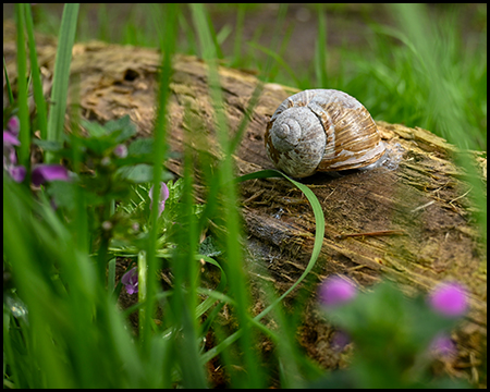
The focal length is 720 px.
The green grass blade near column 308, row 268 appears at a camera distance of 0.215m.
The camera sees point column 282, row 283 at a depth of 0.238m.
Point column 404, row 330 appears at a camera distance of 0.158m.
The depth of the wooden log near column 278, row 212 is 0.260m.
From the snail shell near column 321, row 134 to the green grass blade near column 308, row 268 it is 0.065m.
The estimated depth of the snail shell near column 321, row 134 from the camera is 0.262m.
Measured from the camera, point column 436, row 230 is 0.229m away.
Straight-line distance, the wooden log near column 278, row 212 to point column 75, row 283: 0.105m.
